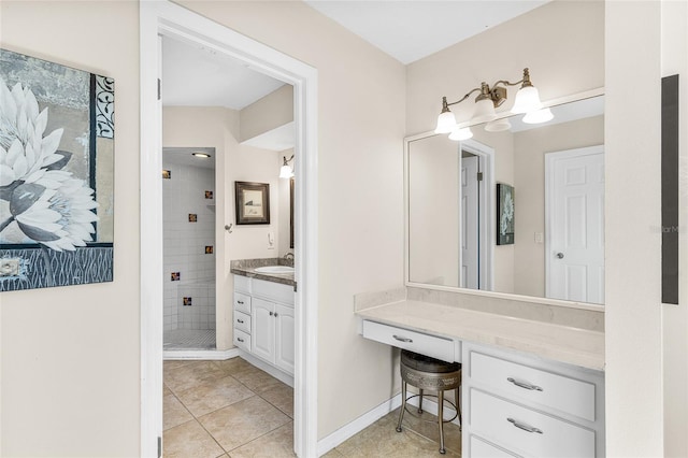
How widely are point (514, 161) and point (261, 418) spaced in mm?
2310

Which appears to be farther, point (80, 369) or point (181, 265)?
point (181, 265)

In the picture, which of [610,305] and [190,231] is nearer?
[610,305]

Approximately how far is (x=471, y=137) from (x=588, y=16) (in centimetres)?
77

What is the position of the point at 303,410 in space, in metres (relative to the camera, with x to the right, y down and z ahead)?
(-0.22, 1.00, 1.86)

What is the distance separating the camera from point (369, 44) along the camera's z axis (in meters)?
2.20

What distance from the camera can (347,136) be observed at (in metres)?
2.07

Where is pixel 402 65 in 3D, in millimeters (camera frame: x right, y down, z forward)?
(426, -1193, 2451)

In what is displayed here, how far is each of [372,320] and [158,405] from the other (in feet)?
3.87

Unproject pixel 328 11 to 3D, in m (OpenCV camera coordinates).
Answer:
(-0.09, -1.23, 1.90)

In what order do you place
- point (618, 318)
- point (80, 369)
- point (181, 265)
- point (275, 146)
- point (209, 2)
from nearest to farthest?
point (618, 318)
point (80, 369)
point (209, 2)
point (275, 146)
point (181, 265)

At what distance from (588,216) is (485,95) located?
866 mm

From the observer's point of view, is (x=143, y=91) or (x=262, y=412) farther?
(x=262, y=412)

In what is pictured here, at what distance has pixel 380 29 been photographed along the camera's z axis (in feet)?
6.75

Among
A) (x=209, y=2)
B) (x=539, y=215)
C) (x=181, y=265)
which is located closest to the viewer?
(x=209, y=2)

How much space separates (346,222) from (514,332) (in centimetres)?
107

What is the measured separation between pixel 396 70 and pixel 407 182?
0.80 m

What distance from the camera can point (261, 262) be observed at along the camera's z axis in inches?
143

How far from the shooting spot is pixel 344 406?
2.06m

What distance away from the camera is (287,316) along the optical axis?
2.65m

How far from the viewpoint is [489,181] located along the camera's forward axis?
211 cm

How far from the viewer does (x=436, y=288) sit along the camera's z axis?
7.51ft

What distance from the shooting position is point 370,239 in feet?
7.27
